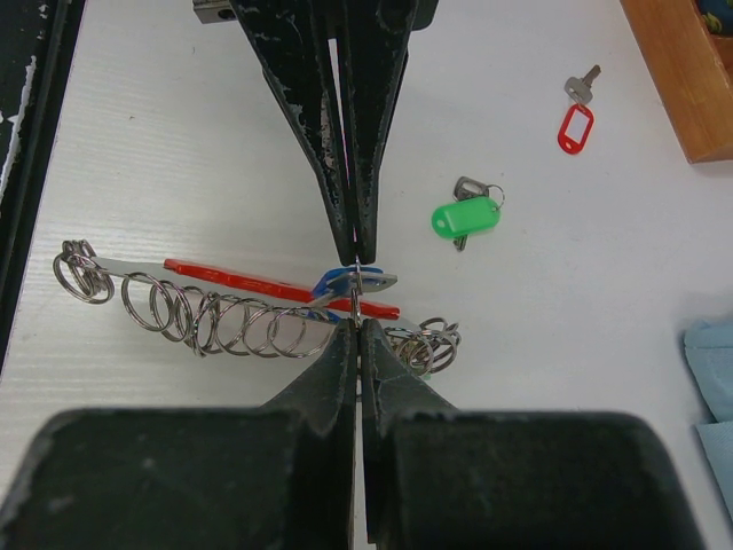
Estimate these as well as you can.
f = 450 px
The span of the green-tagged key @ (477,214) from edge to edge is 2.2 cm.
The red-tagged key @ (578,120) has a depth from the camera of 34.7 cm.
Measured in 3D, the distance from the green-tagged key @ (477,214) to the red-tagged key @ (578,120) is 14.3 cm.
